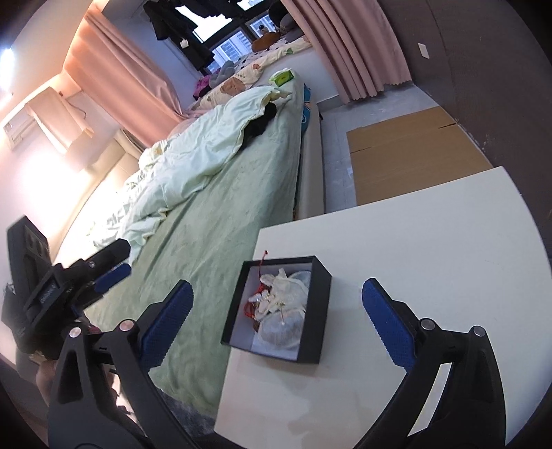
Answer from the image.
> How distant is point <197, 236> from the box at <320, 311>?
The 3D distance between the box at <320, 311> and point <197, 236> comes to 40.4 cm.
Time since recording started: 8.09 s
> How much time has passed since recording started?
8.09 s
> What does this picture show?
A black-sided box holding crumpled clear plastic sits on a white table beside a bed with a green cover, with black gripper jaws in the foreground.
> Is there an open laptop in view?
No, there isn't.
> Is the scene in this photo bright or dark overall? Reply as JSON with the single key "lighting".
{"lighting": "bright"}
